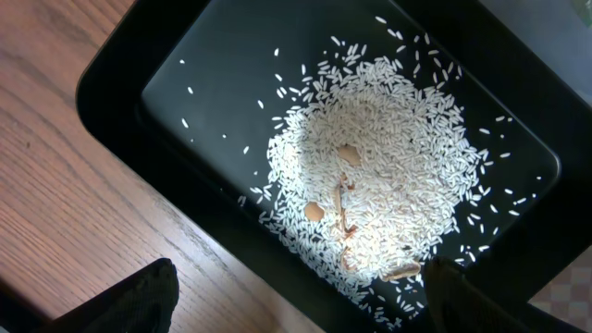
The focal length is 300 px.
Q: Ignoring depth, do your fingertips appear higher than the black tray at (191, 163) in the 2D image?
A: No.
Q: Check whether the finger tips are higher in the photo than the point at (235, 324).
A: Yes.
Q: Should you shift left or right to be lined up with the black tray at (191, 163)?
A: Confirmed: left.
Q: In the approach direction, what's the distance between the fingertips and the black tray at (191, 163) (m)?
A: Still 0.116 metres.
